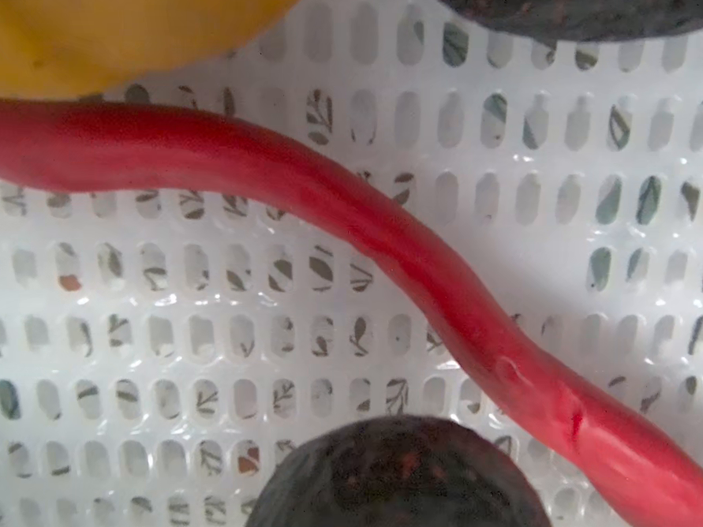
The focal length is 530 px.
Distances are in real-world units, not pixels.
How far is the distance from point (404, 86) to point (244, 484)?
104 mm

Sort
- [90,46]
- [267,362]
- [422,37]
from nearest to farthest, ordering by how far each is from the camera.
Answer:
[90,46], [422,37], [267,362]

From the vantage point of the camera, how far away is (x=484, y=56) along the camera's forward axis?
11.4 cm

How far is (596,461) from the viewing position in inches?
4.61

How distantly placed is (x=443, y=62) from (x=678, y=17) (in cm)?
4.9

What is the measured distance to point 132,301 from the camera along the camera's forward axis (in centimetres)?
12.9

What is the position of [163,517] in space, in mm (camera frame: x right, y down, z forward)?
(-51, 65, 145)

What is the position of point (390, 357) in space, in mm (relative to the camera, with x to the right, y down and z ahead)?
(10, 22, 133)

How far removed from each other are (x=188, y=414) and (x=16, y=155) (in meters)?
0.07

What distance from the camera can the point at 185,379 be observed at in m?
0.13

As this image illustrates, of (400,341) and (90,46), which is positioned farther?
(400,341)

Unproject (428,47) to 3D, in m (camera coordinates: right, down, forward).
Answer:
(0.016, -0.043, 0.113)

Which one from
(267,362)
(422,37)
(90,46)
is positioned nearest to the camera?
(90,46)

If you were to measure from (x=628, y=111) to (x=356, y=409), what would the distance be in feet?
0.31

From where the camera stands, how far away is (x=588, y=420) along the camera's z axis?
0.11 m

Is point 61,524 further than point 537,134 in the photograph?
Yes

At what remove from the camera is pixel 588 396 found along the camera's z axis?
0.11 metres

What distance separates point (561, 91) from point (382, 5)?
43 mm

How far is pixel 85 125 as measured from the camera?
9.6 centimetres

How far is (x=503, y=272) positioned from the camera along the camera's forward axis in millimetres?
127

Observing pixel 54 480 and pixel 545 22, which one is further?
pixel 54 480

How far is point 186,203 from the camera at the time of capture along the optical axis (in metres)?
0.12

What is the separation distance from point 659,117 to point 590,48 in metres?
0.02
